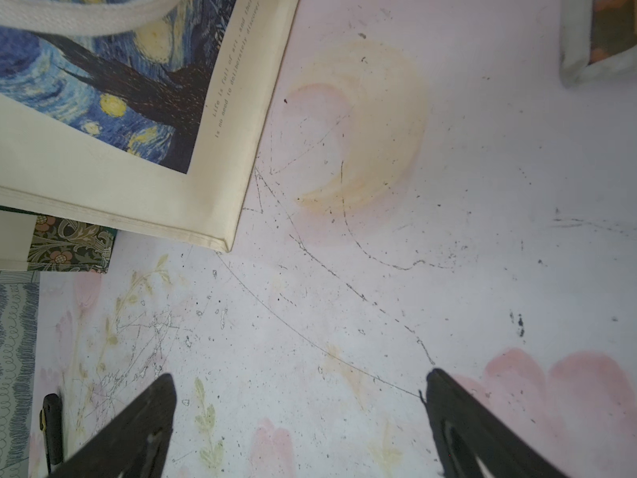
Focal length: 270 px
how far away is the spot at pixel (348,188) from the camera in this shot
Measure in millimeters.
about 236mm
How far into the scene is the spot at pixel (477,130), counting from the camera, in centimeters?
about 19.6cm
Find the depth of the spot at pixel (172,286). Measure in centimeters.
about 33.7cm
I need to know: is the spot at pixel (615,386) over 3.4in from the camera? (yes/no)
yes
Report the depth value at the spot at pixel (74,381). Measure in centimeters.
about 44.4cm
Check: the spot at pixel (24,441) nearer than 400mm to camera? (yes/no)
no
